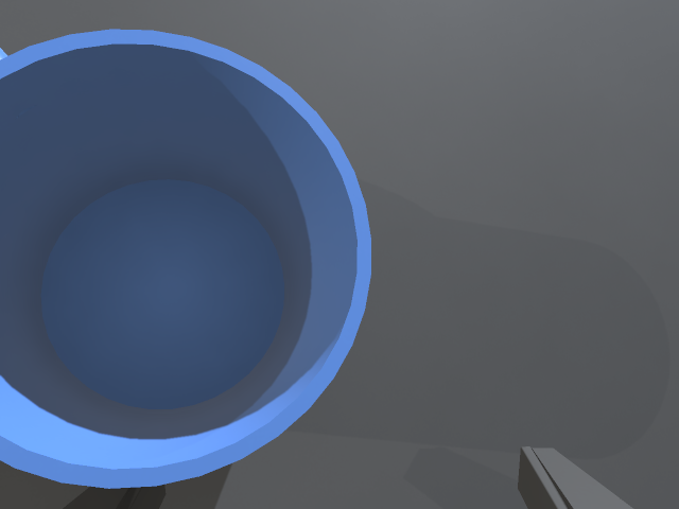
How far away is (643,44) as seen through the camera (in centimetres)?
25.8

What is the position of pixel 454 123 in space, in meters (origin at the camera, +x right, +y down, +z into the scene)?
(0.049, -0.056, 0.218)

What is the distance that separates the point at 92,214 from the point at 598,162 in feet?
0.705

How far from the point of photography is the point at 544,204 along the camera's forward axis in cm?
22.4

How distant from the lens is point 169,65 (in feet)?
0.344

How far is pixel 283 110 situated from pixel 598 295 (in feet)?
0.584

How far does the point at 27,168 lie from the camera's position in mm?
119

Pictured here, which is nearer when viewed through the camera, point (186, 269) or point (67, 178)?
point (67, 178)

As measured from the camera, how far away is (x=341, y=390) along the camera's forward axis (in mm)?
185

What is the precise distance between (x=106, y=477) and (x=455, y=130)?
183mm

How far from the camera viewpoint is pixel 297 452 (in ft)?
0.580

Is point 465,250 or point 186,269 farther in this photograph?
point 465,250

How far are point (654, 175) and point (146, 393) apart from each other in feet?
0.795

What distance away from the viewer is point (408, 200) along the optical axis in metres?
0.206

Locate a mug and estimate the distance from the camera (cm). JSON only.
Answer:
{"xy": [166, 258], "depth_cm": 17.2}

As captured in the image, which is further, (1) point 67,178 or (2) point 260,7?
(2) point 260,7

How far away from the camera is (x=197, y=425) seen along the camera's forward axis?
0.122 m

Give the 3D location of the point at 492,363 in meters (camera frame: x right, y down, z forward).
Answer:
(0.061, 0.043, 0.204)
